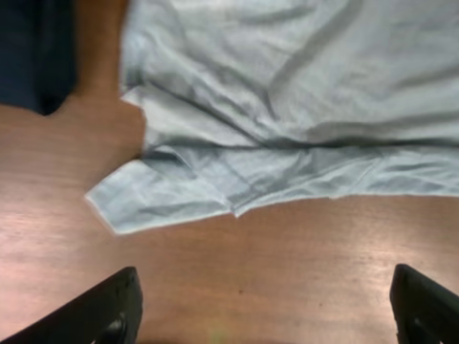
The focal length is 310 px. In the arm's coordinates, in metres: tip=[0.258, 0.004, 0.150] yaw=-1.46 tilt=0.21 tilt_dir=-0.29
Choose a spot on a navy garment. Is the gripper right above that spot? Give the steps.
Navy garment: at (17, 32)
Spot straight below the gripper: (251, 165)
Error right in the picture: about -0.132 m
Error up in the picture: about 0.086 m
Picture right, in the arm's axes = (cos(yaw), sin(yaw)) = (cos(-1.46), sin(-1.46)) = (0.111, -0.994)
Picture up, in the arm's axes = (-sin(yaw), cos(yaw)) = (0.994, 0.111)
Move = error right * picture right + error up * picture up = -0.132 * (0.111, -0.994) + 0.086 * (0.994, 0.111) = (0.071, 0.141) m
Target = tip + move = (0.258, 0.004) + (0.071, 0.141) = (0.329, 0.145) m
Distance to move = sqrt(0.071^2 + 0.141^2) = 0.158 m
Lined up (within 0.02 m)? 0.158 >= 0.02, so no
